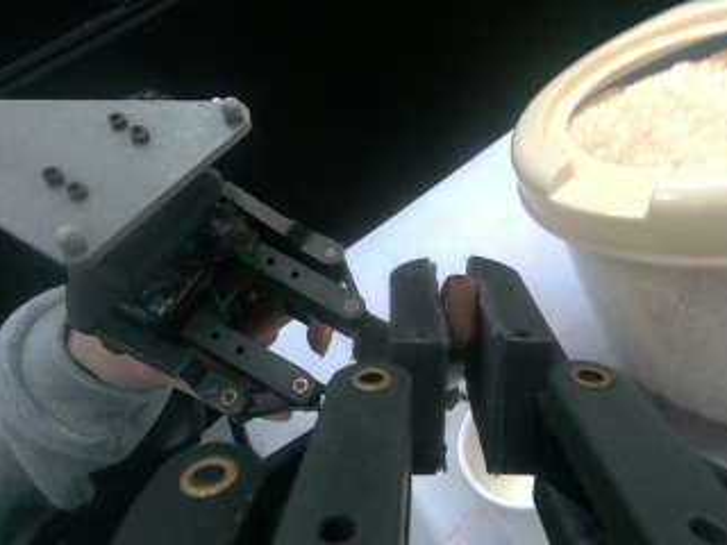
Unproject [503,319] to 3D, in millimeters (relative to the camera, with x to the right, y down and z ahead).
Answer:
(23, 8, 79)

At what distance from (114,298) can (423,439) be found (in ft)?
0.433

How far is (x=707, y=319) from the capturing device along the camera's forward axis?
166 mm

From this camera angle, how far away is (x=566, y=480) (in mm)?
67

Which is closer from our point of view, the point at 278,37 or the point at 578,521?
the point at 578,521

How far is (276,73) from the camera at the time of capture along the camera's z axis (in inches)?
43.49

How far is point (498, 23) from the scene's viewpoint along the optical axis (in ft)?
4.122

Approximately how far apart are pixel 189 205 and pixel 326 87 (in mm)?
1054

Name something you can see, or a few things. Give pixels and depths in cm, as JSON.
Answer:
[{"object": "handle", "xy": [455, 309], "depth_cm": 9.3}]

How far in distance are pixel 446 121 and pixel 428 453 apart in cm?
130.7

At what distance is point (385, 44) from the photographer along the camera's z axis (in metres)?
1.172

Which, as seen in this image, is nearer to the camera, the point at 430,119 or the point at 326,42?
the point at 326,42

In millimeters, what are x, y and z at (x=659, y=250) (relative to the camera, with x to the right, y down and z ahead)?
(93, -7, 147)

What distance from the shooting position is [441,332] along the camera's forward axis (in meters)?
0.080

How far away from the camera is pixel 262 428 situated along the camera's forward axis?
0.399 metres

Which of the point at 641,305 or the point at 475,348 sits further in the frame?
the point at 641,305

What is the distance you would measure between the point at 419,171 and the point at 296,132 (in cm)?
34.5

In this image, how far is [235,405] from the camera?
0.160 m
